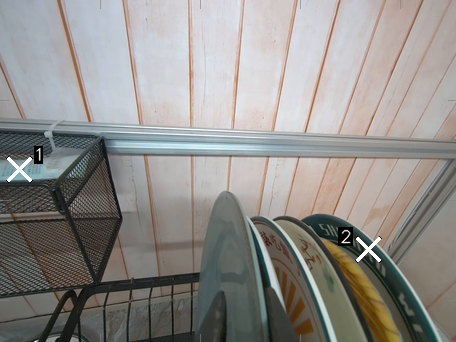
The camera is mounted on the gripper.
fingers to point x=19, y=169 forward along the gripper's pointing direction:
4.9 in.
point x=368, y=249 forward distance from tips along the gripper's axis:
1.9 in.
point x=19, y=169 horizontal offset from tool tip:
Left 8.6 in.
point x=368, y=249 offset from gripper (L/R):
Right 3.6 in.
